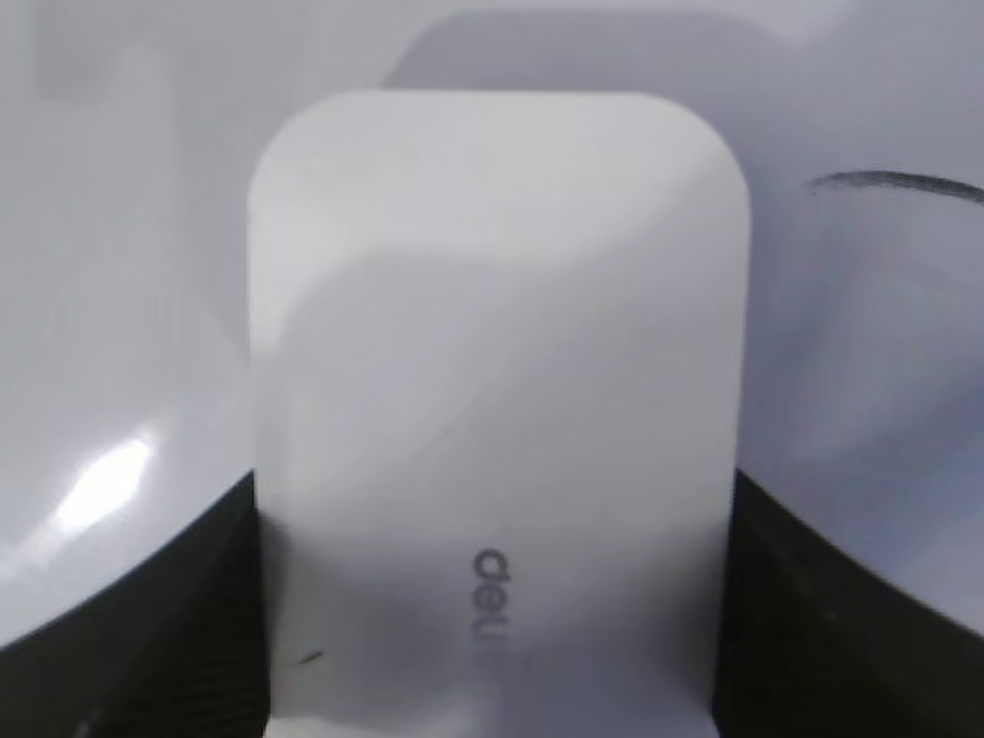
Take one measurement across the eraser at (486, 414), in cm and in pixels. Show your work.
Physical size ≈ 5.7 cm
Edges: (257, 414), (737, 414)
Size in pixels = 737 - 257 = 480 px
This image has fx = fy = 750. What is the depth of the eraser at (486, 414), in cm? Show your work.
Depth = focal length * physical size / size in pixels = 750 * 5.7 / 480 = 8.9 cm
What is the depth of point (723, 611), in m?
0.10
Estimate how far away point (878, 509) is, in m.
0.14
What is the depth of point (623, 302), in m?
0.09
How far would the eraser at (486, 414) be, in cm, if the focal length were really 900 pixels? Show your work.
Depth = focal length * physical size / size in pixels = 900 * 5.7 / 480 = 10.7 cm
